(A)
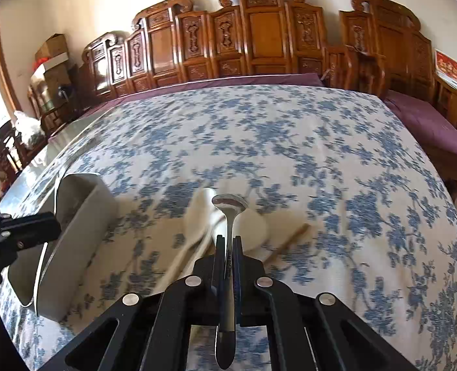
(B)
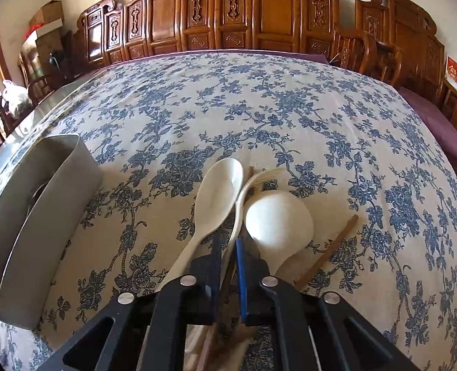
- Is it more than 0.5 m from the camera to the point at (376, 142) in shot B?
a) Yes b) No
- b
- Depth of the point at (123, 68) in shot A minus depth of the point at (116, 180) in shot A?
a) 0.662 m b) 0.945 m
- b
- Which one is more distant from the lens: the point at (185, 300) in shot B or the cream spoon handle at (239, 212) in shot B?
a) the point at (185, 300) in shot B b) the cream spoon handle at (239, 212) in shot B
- b
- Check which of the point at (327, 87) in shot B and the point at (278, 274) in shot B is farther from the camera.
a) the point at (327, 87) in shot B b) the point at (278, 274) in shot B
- a
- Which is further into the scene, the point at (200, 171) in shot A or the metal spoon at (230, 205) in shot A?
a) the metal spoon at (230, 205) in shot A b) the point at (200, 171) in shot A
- b
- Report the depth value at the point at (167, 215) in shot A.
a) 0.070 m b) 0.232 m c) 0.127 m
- b
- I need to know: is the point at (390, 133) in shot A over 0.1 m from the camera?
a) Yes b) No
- a
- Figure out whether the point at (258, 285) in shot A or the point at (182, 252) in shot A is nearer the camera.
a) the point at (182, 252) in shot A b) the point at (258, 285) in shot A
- b
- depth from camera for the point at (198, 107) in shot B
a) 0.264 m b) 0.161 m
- a
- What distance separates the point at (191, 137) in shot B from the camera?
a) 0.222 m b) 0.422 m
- a
